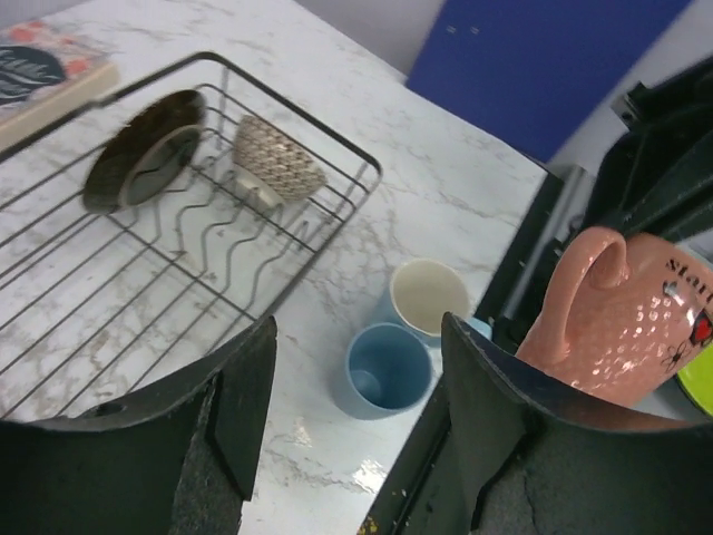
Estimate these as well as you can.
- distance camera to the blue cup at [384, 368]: 44.6cm
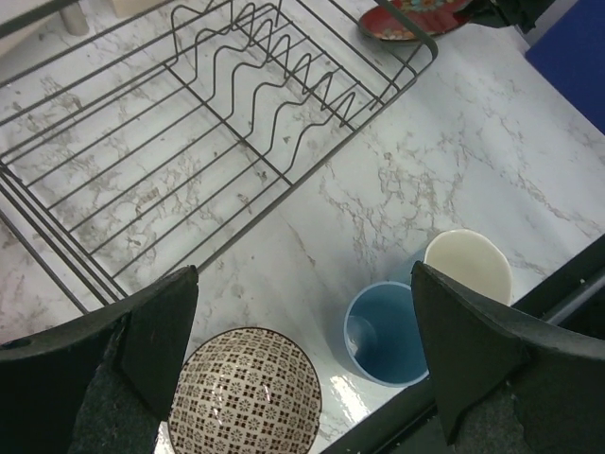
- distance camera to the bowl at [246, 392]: 33.0cm
